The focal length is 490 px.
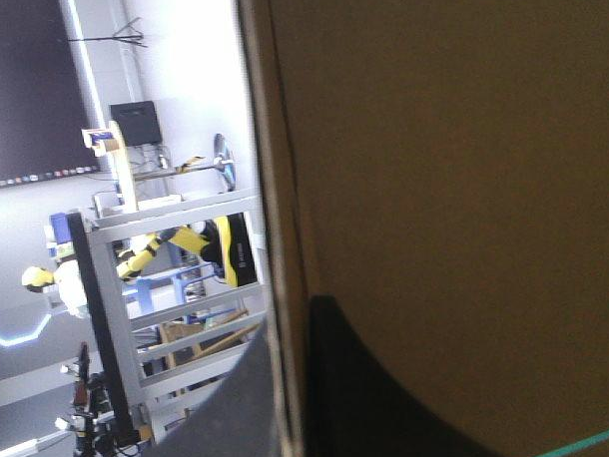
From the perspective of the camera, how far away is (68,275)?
2.420 meters

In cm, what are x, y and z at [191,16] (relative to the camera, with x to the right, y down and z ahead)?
(-91.0, -170.8, 390.3)

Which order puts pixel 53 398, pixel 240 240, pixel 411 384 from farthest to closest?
pixel 53 398 > pixel 240 240 > pixel 411 384

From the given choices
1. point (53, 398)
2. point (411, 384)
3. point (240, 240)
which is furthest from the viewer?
point (53, 398)

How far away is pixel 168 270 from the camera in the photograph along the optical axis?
184.98 inches

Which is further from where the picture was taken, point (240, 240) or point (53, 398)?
point (53, 398)

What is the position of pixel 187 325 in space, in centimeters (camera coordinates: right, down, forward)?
(-93.3, 77.3, 397.5)

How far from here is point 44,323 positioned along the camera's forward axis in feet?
17.176

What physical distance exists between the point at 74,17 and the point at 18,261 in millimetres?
2532

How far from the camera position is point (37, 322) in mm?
5228

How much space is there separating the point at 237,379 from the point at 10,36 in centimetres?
566.9

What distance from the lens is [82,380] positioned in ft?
7.293

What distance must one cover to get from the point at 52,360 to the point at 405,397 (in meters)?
6.063

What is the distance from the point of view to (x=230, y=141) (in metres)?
3.878

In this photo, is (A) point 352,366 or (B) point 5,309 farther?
(B) point 5,309

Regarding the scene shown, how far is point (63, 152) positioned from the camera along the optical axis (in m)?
5.039

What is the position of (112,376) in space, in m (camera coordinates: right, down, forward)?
(-0.644, 0.496, 1.690)

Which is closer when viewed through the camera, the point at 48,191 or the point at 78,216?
the point at 78,216

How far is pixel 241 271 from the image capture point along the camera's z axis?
136.07 inches

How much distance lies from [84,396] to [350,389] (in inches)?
85.37

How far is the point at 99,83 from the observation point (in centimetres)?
501.6

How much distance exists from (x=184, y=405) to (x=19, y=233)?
3993 mm

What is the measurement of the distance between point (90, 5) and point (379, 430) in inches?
224.87
